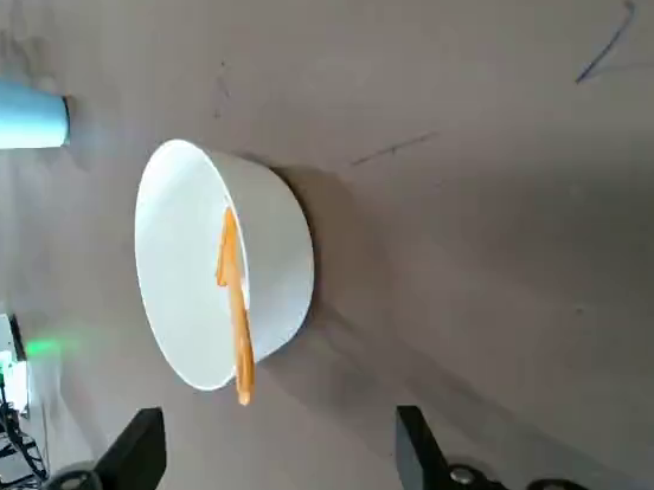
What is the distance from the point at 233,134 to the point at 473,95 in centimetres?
14.6

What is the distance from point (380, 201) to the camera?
7.31 inches

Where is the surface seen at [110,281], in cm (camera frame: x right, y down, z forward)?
(-21.6, 3.6, 44.8)

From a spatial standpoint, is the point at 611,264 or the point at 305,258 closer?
the point at 611,264

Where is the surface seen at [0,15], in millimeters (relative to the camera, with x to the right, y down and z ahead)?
(-522, -367, 715)

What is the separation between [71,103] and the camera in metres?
0.486

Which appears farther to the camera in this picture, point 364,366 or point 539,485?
point 364,366

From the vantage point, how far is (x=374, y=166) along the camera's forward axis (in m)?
0.186

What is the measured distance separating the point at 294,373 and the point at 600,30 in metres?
0.192

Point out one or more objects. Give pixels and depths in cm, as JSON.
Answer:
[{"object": "white dish", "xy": [183, 264], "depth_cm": 26.0}, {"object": "brush", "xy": [237, 311], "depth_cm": 18.1}]

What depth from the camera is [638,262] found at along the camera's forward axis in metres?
0.124

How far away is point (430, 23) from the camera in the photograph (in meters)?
0.161

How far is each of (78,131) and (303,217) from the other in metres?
0.379

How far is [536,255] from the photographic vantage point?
0.143 meters

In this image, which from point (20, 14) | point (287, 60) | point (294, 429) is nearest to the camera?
point (287, 60)

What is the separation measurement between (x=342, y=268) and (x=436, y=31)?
10.0 centimetres

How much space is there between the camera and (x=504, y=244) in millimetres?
150

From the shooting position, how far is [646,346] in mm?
124
